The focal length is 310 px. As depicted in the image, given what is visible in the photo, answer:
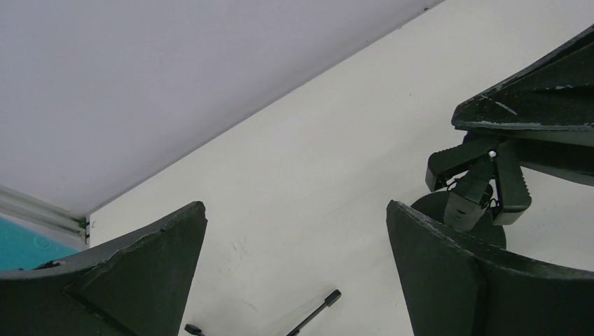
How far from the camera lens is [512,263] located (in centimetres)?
7.4

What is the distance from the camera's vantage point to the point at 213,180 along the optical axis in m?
0.538

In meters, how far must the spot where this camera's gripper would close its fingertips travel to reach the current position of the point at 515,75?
0.137

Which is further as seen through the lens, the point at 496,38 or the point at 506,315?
the point at 496,38

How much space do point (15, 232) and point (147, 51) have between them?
37.3 centimetres

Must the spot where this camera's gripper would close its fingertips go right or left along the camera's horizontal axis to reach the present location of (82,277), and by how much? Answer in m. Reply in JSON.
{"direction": "left", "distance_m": 0.045}

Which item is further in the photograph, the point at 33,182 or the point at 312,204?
the point at 33,182

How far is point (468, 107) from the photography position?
16.8 centimetres

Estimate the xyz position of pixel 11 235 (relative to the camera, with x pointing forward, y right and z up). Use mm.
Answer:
(488, -471, -105)

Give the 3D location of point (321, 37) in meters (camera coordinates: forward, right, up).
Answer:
(0.549, 0.036, 0.243)

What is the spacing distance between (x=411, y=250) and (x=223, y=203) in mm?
423

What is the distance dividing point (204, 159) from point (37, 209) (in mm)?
315

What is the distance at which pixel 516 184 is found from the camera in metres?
0.146

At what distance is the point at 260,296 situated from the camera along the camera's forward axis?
40.4cm

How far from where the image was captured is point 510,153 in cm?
15.5

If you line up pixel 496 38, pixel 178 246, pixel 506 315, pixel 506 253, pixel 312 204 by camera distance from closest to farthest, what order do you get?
pixel 506 315 → pixel 506 253 → pixel 178 246 → pixel 312 204 → pixel 496 38

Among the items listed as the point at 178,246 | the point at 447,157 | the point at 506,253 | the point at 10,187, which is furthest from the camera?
the point at 10,187

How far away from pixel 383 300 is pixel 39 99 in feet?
1.791

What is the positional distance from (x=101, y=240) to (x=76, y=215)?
0.337 ft

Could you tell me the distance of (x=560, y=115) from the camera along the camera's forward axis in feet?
0.456

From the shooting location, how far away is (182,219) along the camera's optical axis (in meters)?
0.117

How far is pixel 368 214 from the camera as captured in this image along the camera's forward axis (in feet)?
1.343

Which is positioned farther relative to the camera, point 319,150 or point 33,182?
point 33,182

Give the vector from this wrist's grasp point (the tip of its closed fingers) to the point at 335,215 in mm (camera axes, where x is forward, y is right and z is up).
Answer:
(275, 50, -44)

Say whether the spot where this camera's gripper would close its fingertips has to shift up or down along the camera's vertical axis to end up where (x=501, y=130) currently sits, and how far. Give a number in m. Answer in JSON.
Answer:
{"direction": "up", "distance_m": 0.040}

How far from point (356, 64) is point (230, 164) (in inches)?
11.52

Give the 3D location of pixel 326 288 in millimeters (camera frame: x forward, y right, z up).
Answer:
(380, 31, -147)
